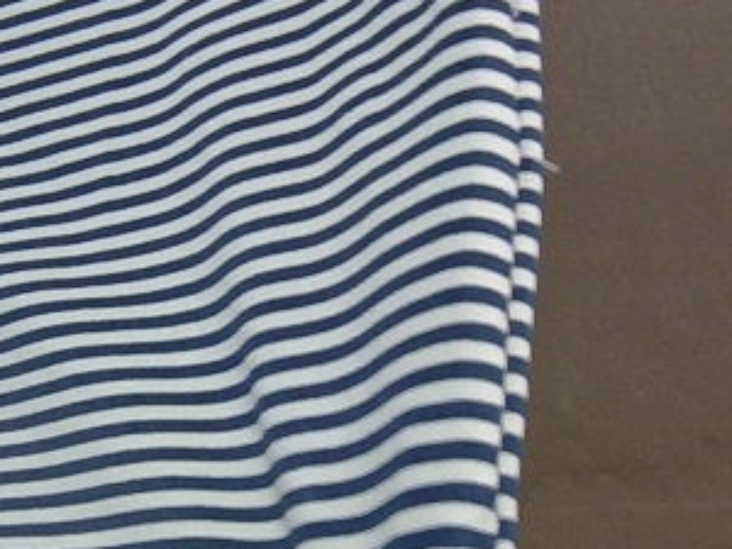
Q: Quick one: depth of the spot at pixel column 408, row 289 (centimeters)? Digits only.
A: 21.1
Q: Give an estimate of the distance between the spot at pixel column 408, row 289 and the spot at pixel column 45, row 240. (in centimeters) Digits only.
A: 10.1
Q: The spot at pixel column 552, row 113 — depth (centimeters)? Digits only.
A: 30.2
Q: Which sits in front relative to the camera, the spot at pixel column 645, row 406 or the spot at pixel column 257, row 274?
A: spot at pixel column 257, row 274
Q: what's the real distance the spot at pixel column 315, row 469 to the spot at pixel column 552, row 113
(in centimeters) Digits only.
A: 13.5
